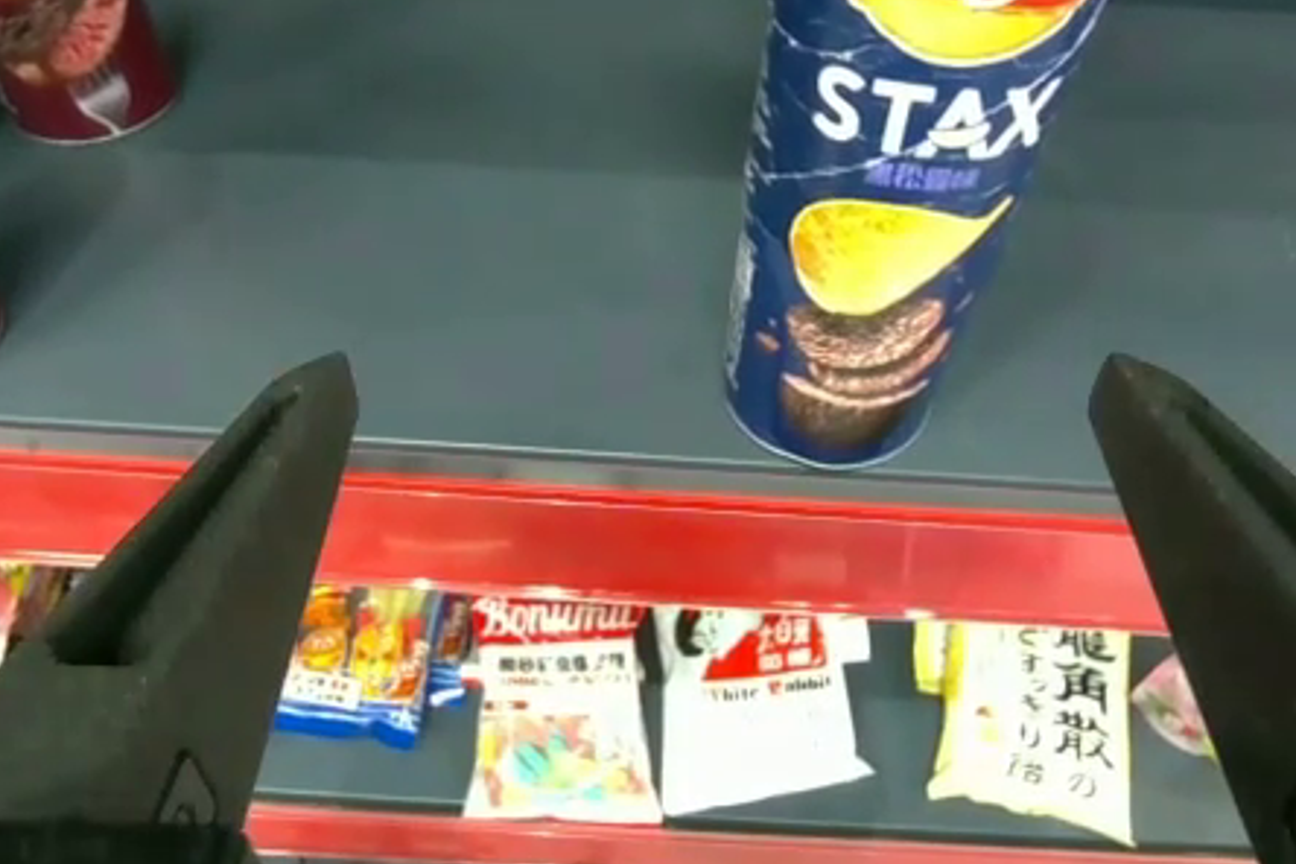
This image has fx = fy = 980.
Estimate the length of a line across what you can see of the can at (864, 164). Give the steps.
Actual span ≈ 6.4 cm
Endpoints: (751, 149), (1029, 188)
Span in pixels = sqrt((1029 - 751)^2 + (188 - 149)^2) = 281 px
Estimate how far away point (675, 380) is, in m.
0.318
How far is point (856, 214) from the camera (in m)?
0.221
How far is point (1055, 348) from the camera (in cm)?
33.1
